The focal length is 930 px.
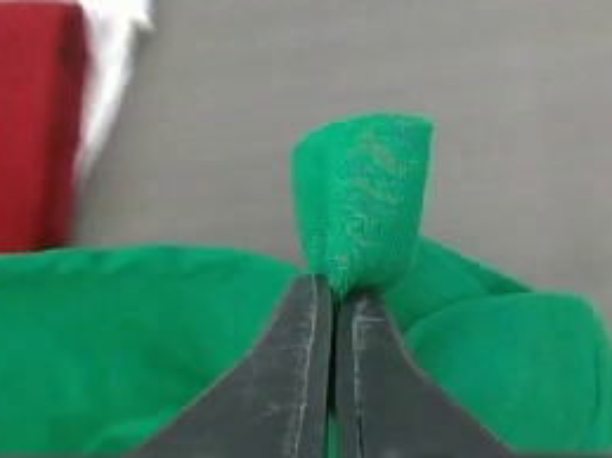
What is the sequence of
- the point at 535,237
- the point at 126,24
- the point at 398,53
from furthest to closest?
1. the point at 126,24
2. the point at 398,53
3. the point at 535,237

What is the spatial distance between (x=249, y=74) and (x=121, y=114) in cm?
9.6

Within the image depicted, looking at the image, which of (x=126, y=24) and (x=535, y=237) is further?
(x=126, y=24)

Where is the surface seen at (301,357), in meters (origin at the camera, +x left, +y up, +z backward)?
(0.000, -0.015, -0.107)

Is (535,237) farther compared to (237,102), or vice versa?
(237,102)

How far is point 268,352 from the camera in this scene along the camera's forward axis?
10.9cm

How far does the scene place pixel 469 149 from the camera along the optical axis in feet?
1.889

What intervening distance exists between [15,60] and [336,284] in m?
0.520

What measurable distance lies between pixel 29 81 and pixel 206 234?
151 mm

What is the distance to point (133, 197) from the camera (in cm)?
63.2

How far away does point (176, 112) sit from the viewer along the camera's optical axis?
2.124 feet

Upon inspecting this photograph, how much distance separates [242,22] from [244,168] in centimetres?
11.7

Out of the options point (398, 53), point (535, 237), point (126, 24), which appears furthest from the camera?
point (126, 24)

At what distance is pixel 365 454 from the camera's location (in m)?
0.079

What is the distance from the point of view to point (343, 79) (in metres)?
0.620

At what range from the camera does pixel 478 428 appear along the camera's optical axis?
85mm

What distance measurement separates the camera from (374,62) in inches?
24.34

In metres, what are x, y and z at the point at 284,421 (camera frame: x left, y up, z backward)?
(0.002, -0.018, -0.089)

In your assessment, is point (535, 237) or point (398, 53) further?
point (398, 53)

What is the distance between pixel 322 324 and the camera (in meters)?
0.120

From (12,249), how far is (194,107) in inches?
6.04

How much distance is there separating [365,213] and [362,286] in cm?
1.1

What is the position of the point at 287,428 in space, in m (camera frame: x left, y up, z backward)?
(0.002, -0.018, -0.087)
